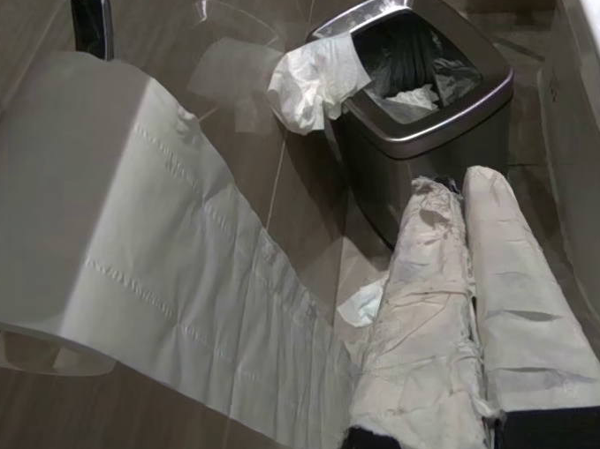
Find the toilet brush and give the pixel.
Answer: Not in frame.
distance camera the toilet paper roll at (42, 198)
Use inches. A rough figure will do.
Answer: 8 inches.
